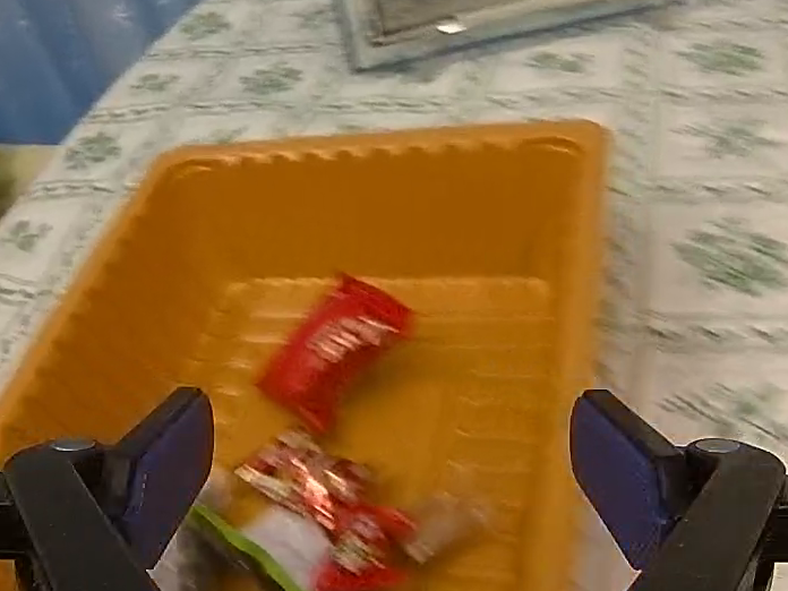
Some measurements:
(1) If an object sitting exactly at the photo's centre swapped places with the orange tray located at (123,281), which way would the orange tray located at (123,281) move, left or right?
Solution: right
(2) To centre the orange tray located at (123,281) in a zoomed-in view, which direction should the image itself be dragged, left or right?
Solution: right
